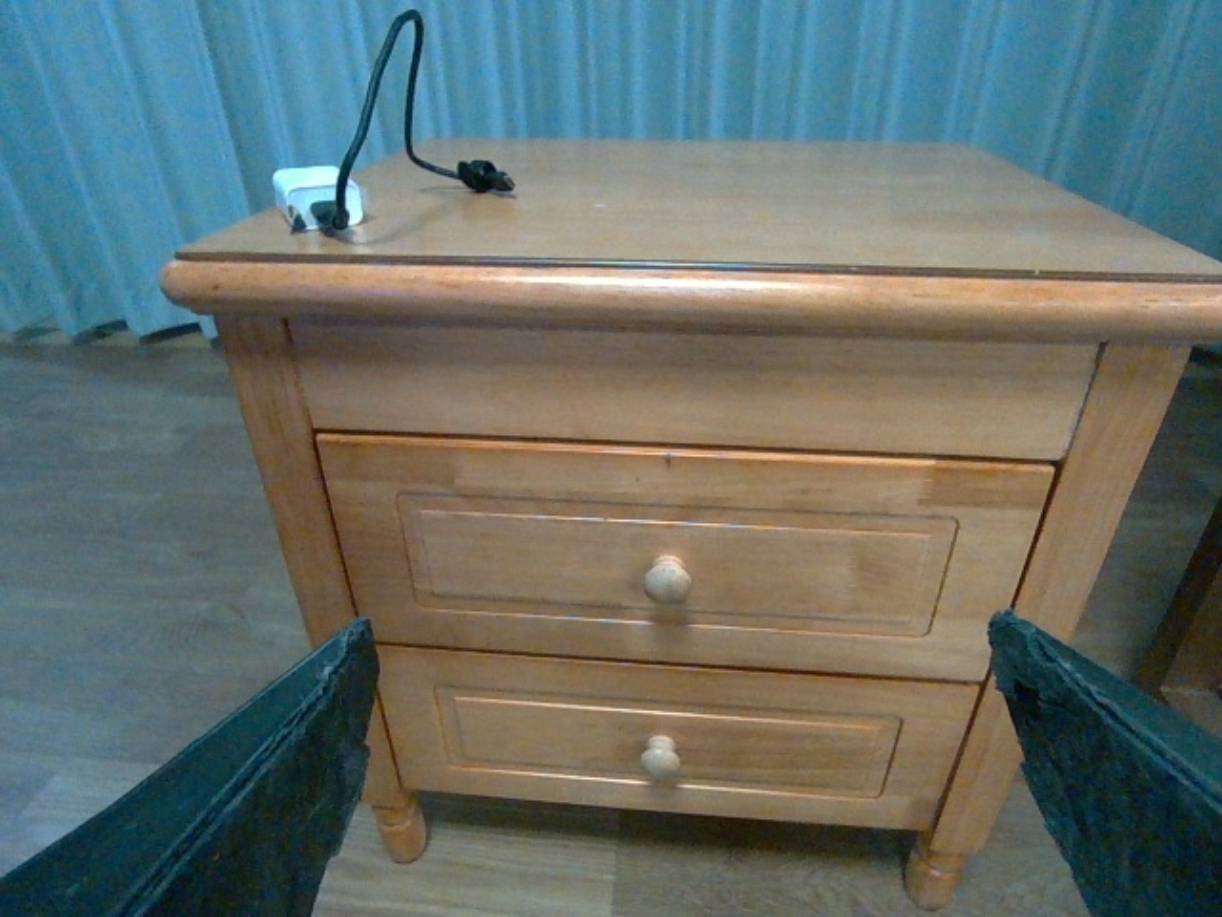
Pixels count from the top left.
Could a parallel gripper set to 1.2 centimeters close around the round pale knob at pixel (665,577)? (yes/no)
No.
